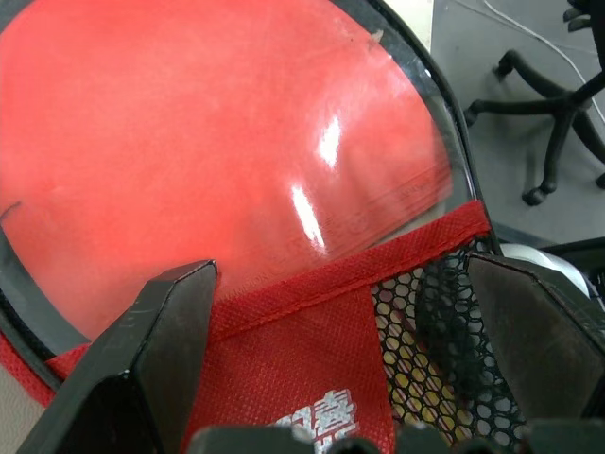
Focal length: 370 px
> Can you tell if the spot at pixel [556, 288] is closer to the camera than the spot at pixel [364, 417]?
Yes
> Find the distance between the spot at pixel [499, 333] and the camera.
Around 8.9 cm
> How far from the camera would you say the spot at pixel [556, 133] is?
Around 104.0 cm
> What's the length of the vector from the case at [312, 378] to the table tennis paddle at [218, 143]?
Around 7.6 cm
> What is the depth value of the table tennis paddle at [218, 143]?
Around 11.7 cm
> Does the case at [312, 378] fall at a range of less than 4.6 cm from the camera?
No
